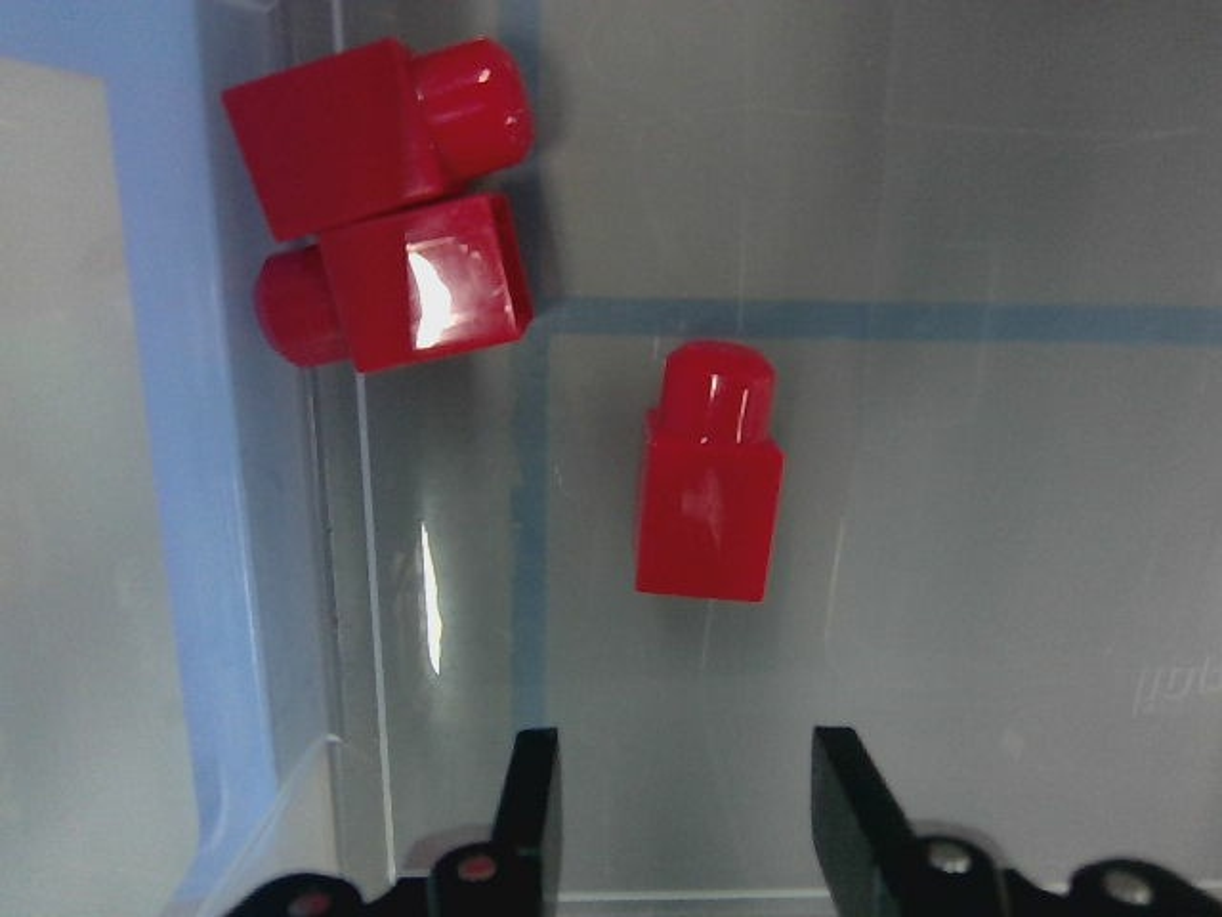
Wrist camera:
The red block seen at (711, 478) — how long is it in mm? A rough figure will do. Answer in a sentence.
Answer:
I'd say 57 millimeters.
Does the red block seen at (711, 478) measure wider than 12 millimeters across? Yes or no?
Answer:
yes
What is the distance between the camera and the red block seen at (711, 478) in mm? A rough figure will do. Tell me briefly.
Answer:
Close to 191 millimeters.
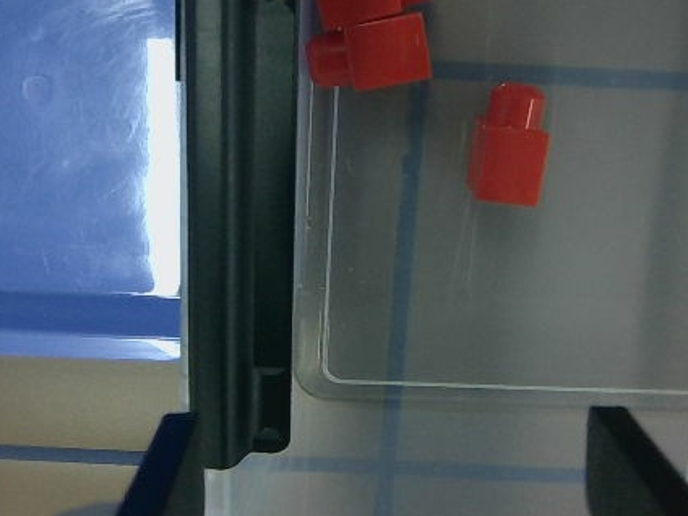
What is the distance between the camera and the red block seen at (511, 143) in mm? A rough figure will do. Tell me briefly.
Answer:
Close to 346 millimeters.
